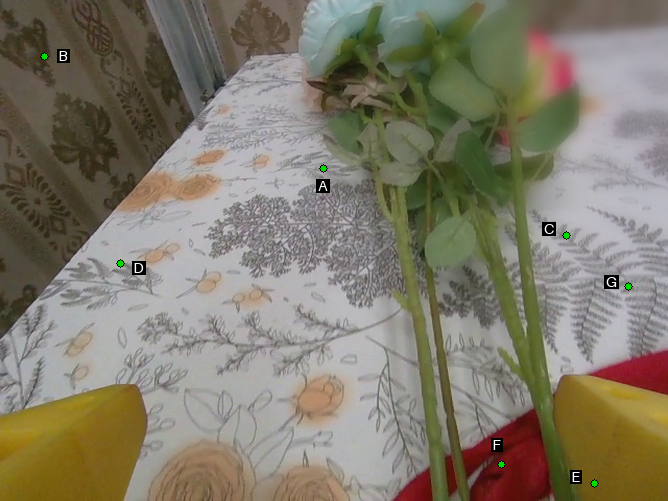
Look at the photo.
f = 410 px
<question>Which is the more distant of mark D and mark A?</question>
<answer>mark A</answer>
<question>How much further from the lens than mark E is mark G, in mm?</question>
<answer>Roughly 102 millimeters.</answer>
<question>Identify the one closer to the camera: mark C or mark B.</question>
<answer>Looks like mark C.</answer>
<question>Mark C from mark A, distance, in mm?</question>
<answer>I'd say 157 millimeters.</answer>
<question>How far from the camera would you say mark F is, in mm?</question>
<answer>That's 135 millimeters.</answer>
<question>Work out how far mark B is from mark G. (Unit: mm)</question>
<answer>approx 410 millimeters</answer>
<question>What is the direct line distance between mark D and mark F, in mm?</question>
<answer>roughly 226 millimeters</answer>
